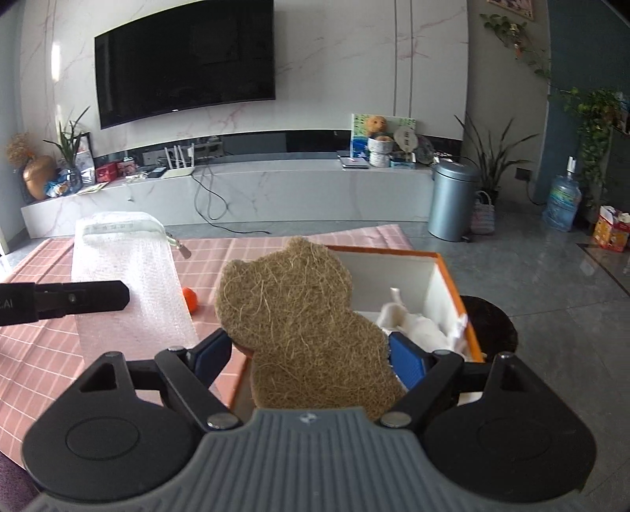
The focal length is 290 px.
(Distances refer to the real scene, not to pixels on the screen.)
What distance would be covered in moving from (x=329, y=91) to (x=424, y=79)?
0.591 m

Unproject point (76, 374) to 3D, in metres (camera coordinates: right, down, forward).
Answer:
(-0.360, 0.166, 0.320)

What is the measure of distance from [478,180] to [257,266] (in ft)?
5.101

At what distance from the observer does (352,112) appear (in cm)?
156.6

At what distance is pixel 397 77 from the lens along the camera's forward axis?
143.0 cm

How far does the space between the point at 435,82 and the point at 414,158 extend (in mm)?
528

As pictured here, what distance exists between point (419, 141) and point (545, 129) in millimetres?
1113

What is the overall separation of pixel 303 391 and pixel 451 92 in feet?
6.430

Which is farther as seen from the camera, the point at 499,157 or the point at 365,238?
the point at 499,157

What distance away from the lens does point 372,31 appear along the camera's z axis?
1.273 meters

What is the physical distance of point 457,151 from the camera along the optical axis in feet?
5.451

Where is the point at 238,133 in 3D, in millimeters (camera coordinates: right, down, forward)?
(-448, -810, 1633)

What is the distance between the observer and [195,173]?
154.7cm

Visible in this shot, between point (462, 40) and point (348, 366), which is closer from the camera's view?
point (348, 366)

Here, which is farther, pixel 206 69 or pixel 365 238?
pixel 206 69

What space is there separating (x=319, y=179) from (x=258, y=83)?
0.657 m

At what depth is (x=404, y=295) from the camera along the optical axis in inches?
16.54

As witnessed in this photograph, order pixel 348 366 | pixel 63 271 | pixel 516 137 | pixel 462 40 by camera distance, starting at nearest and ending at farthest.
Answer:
pixel 348 366
pixel 63 271
pixel 462 40
pixel 516 137

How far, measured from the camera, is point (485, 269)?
1265 mm

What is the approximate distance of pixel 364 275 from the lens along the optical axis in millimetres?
407

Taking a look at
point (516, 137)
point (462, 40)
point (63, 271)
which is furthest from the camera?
point (516, 137)

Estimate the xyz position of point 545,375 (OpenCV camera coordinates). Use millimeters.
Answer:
(807, 376, 727)

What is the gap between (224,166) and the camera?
63.83 inches
